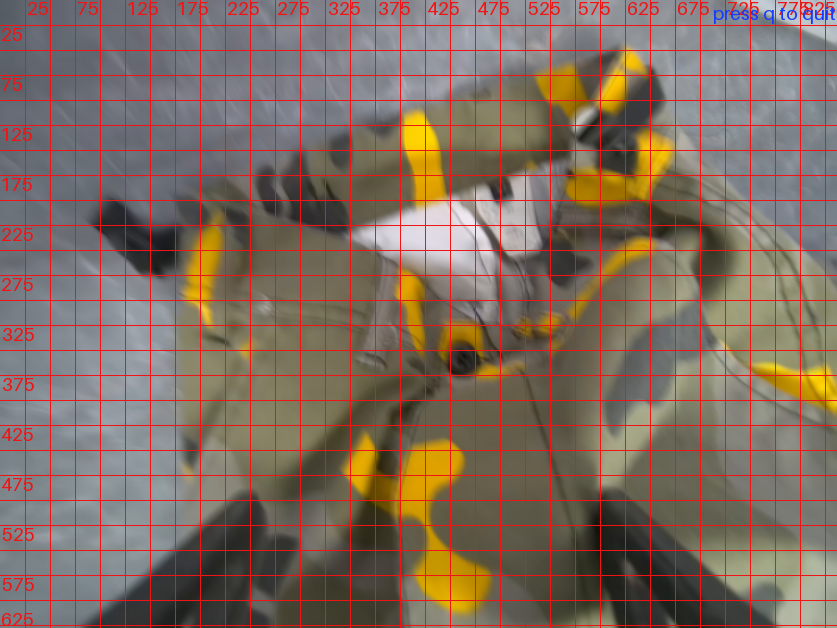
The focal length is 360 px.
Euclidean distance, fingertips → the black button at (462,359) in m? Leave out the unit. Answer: 0.106
